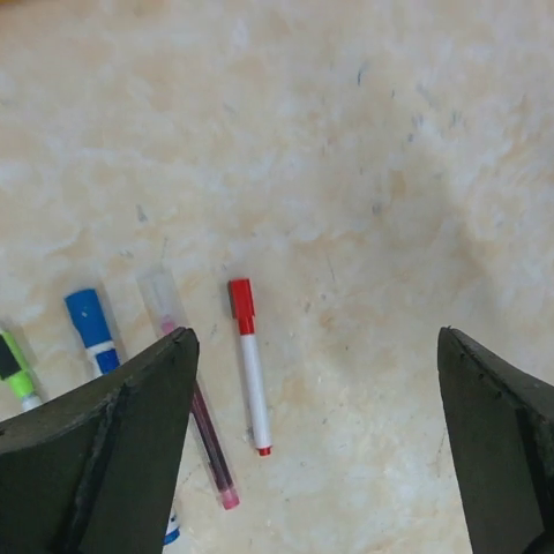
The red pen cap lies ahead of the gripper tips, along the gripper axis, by 0.105 m.
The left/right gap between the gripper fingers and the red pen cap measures 0.046 m to the left.
